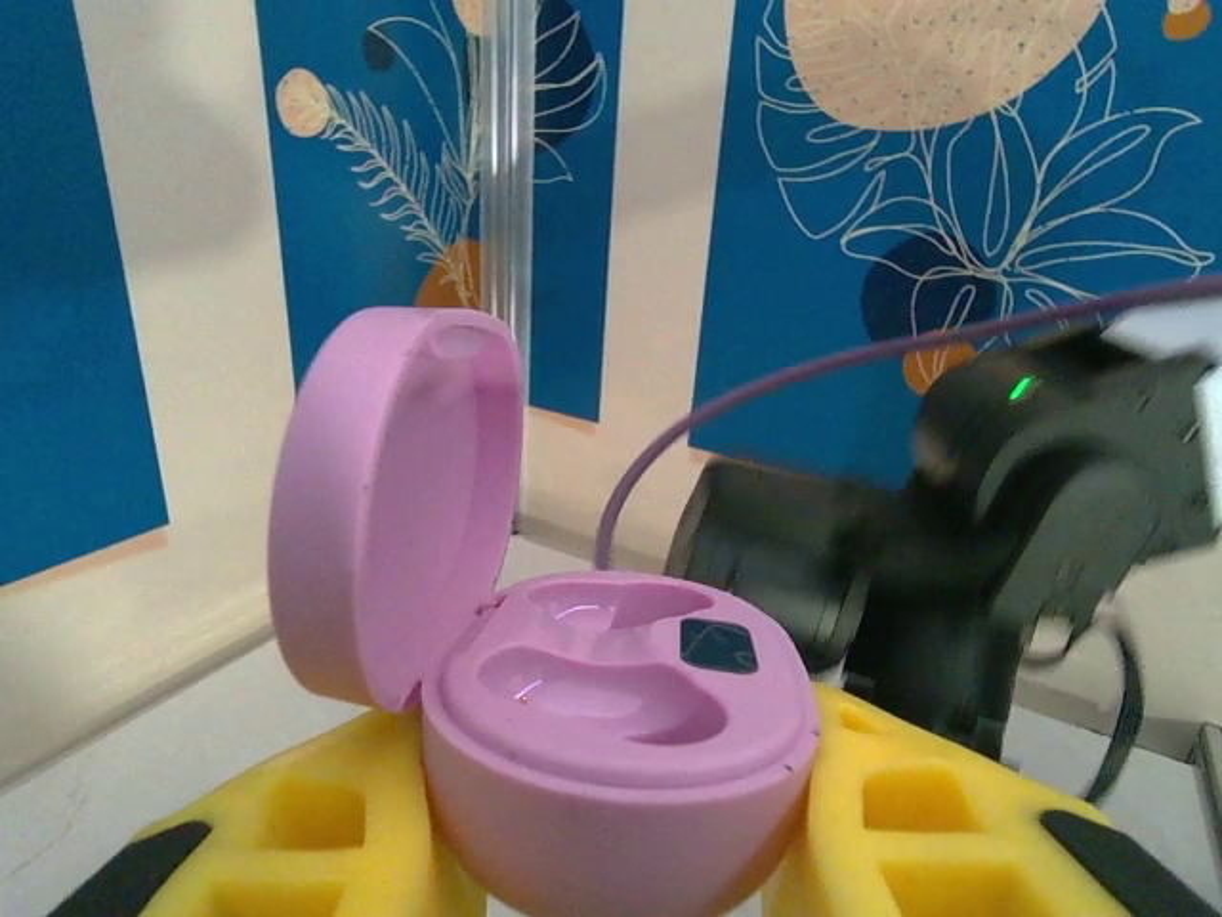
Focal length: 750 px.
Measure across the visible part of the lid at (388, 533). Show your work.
Actual size ≈ 3.6 cm
Endpoints: (362, 701), (423, 311)
Size in the image = sqrt((423 - 362)^2 + (701 - 311)^2) = 395 px
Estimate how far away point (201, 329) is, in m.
0.56
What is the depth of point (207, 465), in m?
0.60
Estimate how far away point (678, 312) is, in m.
0.77
